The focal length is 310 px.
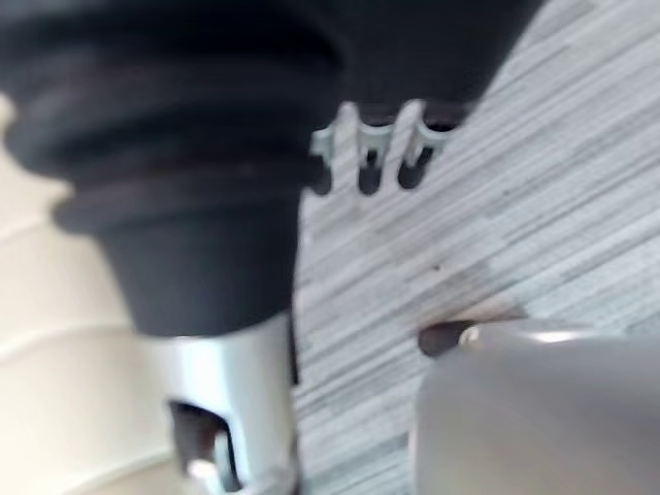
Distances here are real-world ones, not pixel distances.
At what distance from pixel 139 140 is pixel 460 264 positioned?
582 millimetres

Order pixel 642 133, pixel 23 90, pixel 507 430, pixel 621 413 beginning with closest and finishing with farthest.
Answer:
pixel 23 90, pixel 621 413, pixel 507 430, pixel 642 133

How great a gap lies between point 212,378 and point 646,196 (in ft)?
2.237

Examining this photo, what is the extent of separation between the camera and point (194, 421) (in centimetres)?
10.8

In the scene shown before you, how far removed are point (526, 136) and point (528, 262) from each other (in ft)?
0.797

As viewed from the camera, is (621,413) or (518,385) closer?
(621,413)

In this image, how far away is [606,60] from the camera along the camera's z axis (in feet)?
1.818

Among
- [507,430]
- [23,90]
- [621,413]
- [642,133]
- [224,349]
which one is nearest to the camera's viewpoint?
[23,90]

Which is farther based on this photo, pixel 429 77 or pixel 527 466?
pixel 527 466

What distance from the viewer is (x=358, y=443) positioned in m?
0.554

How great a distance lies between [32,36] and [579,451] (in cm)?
22.2

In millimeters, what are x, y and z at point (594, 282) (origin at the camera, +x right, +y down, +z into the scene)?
(426, 37, 481)

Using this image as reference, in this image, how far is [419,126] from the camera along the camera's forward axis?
12.9 cm

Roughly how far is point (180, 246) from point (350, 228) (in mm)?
610

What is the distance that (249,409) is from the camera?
0.353 feet

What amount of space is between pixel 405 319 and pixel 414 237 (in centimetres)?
16.0

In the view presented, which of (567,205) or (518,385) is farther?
(567,205)

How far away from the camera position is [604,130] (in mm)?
528

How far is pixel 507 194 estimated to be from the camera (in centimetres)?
56.5

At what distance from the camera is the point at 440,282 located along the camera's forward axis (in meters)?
0.570

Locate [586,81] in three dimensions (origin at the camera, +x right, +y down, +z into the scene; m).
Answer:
(0.485, -0.323, 0.560)

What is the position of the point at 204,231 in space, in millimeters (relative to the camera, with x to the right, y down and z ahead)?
(-27, -6, 72)

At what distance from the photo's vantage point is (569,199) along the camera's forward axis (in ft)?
1.719
